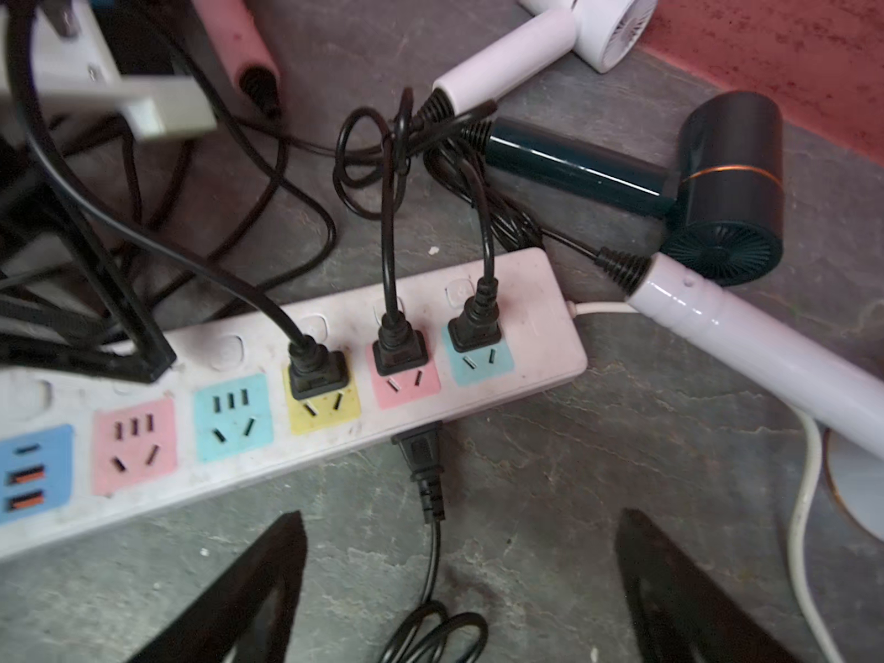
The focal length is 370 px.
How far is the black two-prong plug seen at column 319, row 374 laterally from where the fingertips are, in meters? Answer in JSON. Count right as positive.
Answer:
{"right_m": -0.066}
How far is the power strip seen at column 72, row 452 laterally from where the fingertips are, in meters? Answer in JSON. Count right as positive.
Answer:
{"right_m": -0.176}
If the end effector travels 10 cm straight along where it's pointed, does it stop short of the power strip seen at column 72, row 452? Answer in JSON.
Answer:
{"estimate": false}
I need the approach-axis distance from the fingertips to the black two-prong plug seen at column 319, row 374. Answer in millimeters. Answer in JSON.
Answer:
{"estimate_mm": 78}
